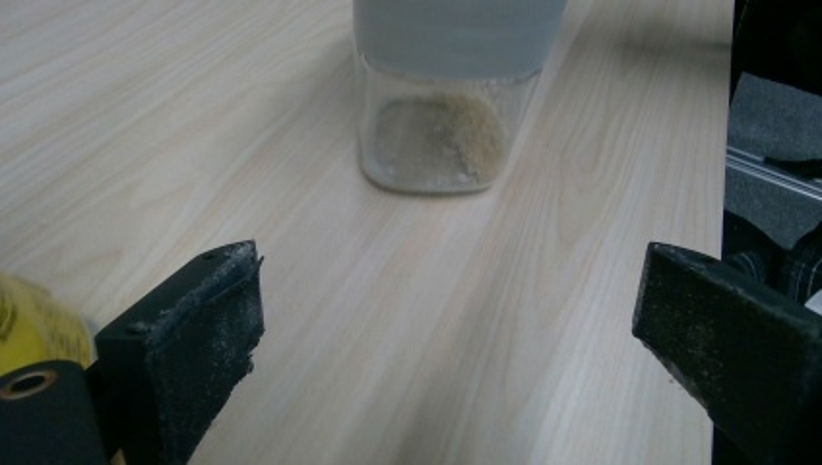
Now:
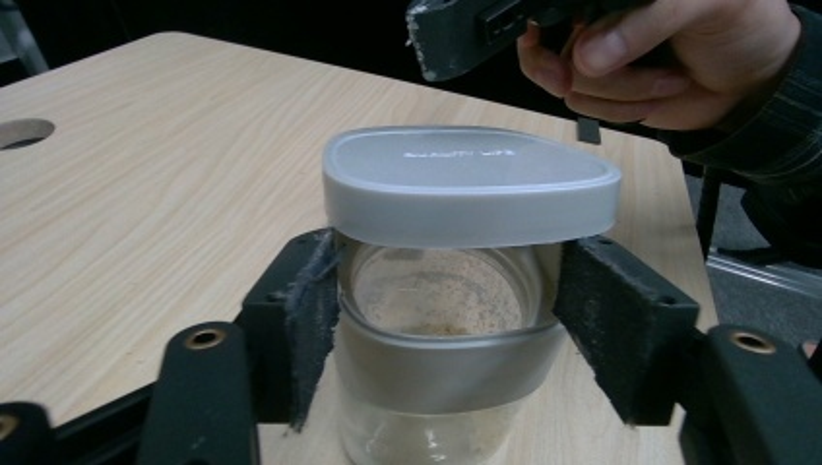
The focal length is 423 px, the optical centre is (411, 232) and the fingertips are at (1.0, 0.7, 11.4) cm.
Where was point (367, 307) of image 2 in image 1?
out of view
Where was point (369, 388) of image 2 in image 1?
[373, 35]
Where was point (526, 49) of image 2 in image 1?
out of view
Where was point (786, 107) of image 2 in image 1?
out of view
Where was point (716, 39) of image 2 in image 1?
out of view
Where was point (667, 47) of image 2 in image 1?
out of view
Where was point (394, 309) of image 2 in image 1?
out of view
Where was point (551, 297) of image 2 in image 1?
out of view
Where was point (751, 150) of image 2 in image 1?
out of view
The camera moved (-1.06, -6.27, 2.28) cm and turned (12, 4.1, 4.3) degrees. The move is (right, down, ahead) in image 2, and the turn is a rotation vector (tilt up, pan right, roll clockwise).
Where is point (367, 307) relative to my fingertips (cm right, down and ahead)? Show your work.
Same point in image 1: out of view, so can't triangulate
Estimated depth ≈ 9.8 cm
Right of the camera = (x - centre x) * depth / focal length = (367 - 411) * 9.8 / 423 = -1.0 cm
Down from the camera = (y - centre y) * depth / focal length = (307 - 232) * 9.8 / 423 = 1.7 cm
Offset = (right, down, depth) - fingertips = (-1.0, 1.7, 9.8) - (1.0, 0.7, 11.4) = (-2.0, 1.0, -1.6) cm
Would the fingertips close on that exact spot? yes
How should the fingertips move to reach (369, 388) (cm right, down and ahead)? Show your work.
Same point in image 1: (373, 35)
Lens distortion: small
Without the rotation = (373, 35) rotated by (-12, -4.1, -4.3) degrees = (335, 137)
Shift in y = 137 - 388 = -251 px
Pixels from centre = 137 - 232 = -95 px
Depth = (focal length * move down - pixels from centre * move ahead) / shift = (423 * (-6.27) - (-95) * 2.28) / (-251) = (-2652.21 - (-216.6)) / (-251) = -2435.61 / (-251) = 9.7 cm
Right of the camera = (x - centre x) * depth / focal length = (369 - 411) * 9.7 / 423 = -1.0 cm
Down from the camera = (y - centre y) * depth / focal length = (388 - 232) * 9.7 / 423 = 3.6 cm
Offset = (right, down, depth) - fingertips = (-1.0, 3.6, 9.7) - (1.0, 0.7, 11.4) = (-2.0, 2.9, -1.7) cm
Would the fingertips close on that exact spot? no
